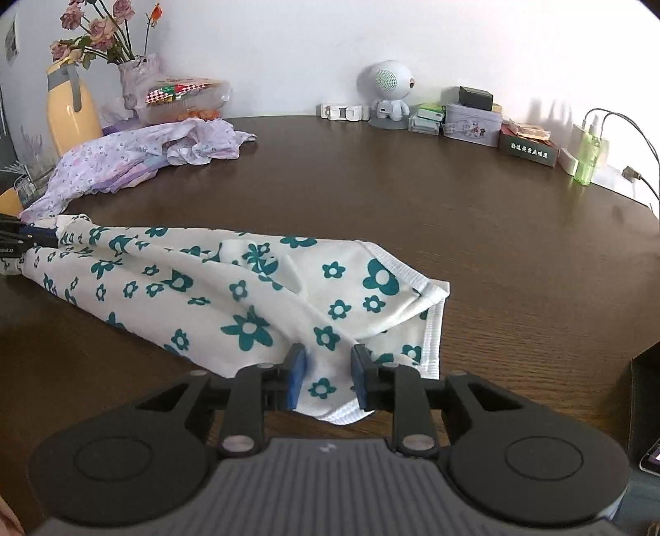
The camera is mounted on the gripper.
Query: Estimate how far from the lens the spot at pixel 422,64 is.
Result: 47.3 cm
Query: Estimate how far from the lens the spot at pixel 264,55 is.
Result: 55.8 cm
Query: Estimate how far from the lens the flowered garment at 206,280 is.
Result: 19.4 cm
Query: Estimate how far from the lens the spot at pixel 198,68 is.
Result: 62.0 cm
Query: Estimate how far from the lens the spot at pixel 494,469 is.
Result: 4.5 cm
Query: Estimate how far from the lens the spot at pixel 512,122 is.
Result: 43.4 cm
